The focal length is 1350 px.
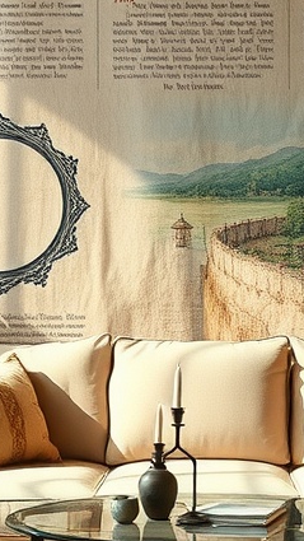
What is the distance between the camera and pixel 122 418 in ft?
15.1

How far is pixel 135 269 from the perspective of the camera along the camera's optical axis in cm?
501

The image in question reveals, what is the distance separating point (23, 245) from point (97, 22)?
87 cm

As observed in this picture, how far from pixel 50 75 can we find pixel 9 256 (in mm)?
687

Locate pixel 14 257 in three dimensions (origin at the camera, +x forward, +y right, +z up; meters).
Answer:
(5.02, -0.51, 0.05)

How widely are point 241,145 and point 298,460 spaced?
118cm

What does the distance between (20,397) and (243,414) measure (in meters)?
0.74

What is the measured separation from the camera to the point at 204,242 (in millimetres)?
4984

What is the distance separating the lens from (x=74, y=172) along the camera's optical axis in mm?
5025

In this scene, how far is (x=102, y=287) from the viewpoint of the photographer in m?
5.01

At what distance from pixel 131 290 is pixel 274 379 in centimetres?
71

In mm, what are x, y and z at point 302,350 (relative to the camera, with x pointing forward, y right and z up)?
(4695, 521, -278)

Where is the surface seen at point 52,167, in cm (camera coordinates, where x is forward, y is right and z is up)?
(503, -37, 38)

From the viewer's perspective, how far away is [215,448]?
4530mm

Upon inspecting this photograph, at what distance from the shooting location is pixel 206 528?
10.7 ft

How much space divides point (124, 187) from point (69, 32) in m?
0.61

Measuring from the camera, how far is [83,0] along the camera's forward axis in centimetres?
500

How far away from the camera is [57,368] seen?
4678 mm
